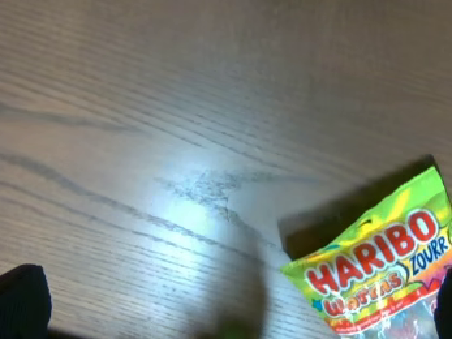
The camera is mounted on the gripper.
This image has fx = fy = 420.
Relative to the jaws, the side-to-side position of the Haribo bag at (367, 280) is 100 mm to the right.
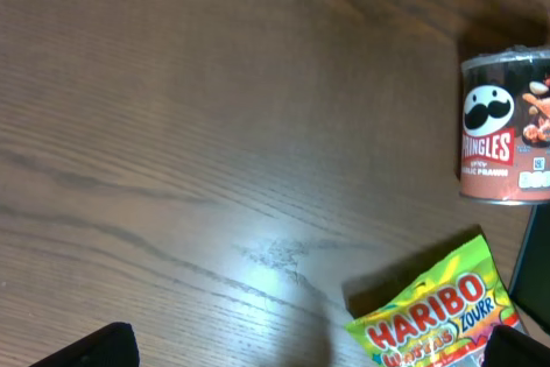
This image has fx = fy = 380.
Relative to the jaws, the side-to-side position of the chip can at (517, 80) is 139 mm to the right.
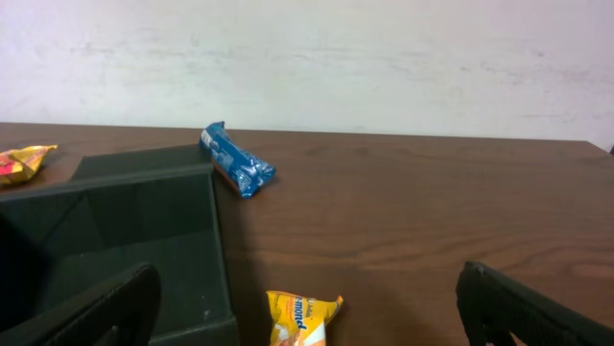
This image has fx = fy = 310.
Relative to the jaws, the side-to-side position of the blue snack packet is 84 mm to the left.
